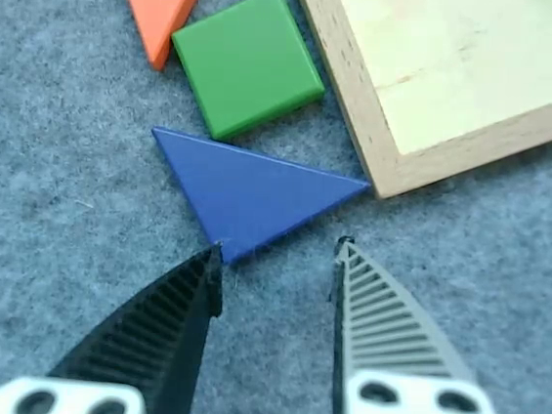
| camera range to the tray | 12.2 cm |
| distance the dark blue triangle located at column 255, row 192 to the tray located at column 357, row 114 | 3.6 cm |
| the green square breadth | 3.5 cm |
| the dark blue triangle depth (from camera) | 12.3 cm |
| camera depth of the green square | 12.7 cm |
